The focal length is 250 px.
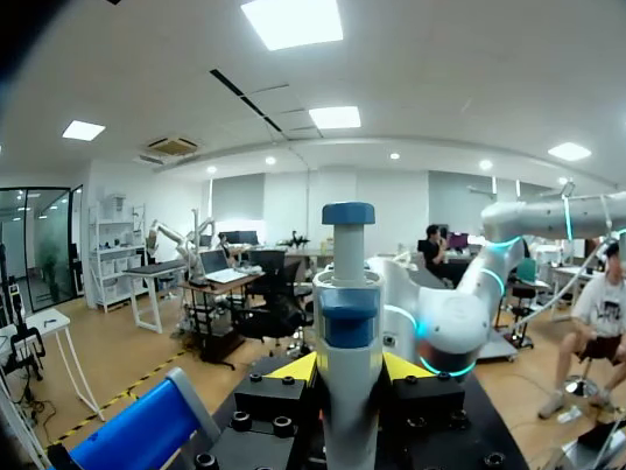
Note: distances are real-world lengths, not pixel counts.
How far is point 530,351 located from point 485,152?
3.063 meters

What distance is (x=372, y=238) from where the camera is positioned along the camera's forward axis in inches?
203.09

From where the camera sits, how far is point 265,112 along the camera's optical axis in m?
2.817

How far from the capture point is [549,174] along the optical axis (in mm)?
3213

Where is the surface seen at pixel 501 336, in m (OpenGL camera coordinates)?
(1.942, -1.025, -1.861)

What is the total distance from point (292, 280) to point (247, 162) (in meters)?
3.483

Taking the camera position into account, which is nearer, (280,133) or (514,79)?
(514,79)

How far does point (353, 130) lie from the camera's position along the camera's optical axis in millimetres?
3438

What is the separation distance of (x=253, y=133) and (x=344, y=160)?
1966mm

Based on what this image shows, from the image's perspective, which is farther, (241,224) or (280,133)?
(241,224)

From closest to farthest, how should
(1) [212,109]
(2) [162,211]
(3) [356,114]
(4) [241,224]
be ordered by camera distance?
(1) [212,109], (3) [356,114], (2) [162,211], (4) [241,224]

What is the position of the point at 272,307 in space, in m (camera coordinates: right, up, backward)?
(-0.304, -0.515, -1.728)

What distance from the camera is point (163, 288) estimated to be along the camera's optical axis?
14.296 feet

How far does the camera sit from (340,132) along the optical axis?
3.562 meters

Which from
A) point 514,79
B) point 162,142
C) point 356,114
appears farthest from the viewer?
point 162,142

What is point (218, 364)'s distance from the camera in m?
1.912

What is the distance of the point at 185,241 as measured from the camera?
2540 millimetres

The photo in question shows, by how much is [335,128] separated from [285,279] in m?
2.473

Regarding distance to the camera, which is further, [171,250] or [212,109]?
[171,250]

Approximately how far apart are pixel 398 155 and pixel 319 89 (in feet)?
7.833

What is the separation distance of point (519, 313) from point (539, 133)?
7.975ft

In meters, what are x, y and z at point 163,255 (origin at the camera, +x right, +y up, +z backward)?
(-3.202, -0.352, -4.588)

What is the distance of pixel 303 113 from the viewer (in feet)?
9.484
